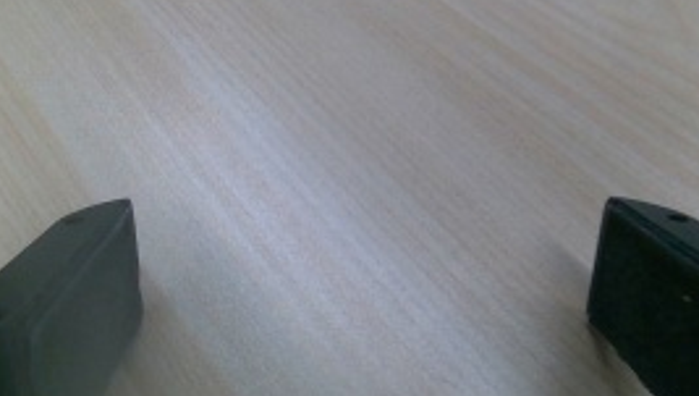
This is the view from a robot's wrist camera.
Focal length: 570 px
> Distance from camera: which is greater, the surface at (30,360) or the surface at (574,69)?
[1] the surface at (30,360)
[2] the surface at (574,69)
2
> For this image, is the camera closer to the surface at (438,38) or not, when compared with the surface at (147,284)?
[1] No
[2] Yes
1
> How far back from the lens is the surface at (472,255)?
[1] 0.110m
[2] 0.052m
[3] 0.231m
1
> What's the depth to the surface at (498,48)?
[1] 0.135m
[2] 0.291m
1
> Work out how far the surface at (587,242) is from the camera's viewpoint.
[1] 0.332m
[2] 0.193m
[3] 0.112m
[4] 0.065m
3
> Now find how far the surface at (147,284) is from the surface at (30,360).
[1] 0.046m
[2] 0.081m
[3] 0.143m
1
